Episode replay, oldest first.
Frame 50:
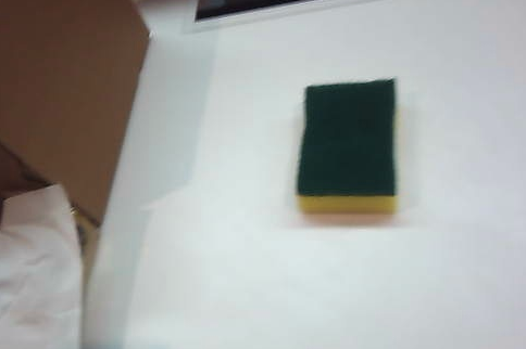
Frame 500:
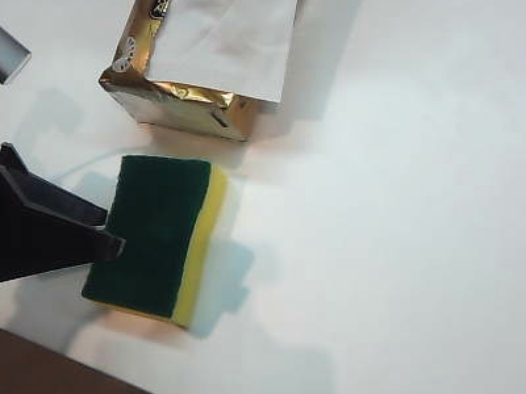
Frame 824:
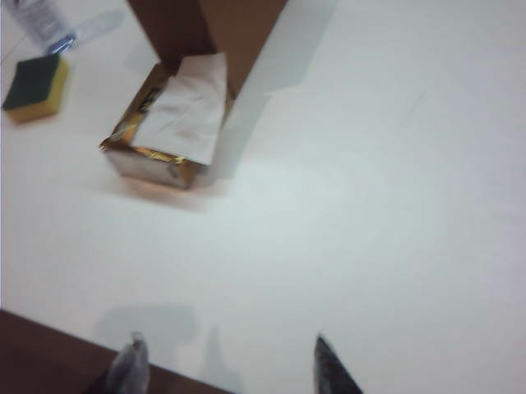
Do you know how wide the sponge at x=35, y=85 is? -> 78mm
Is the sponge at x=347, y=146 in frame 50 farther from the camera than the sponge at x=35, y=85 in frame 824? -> no
